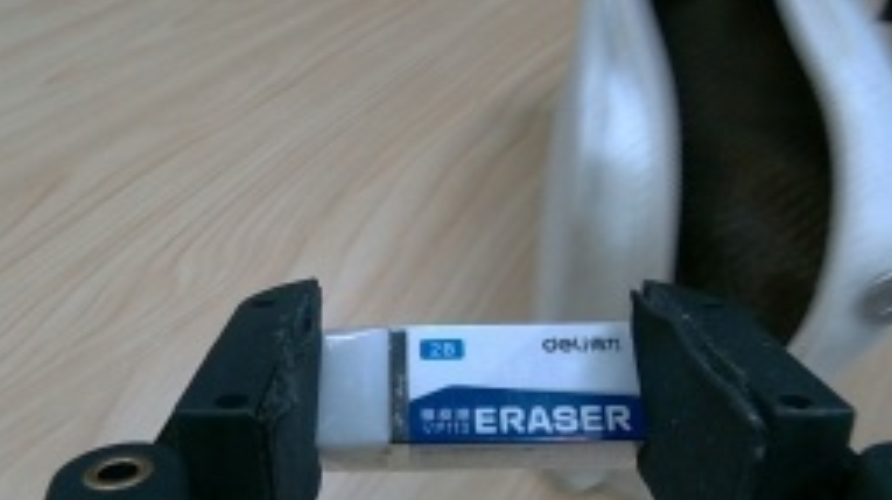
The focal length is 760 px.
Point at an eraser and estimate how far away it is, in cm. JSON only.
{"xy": [449, 396], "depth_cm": 10.1}
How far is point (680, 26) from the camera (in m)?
0.256
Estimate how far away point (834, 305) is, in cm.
14.6
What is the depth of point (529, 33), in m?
0.392
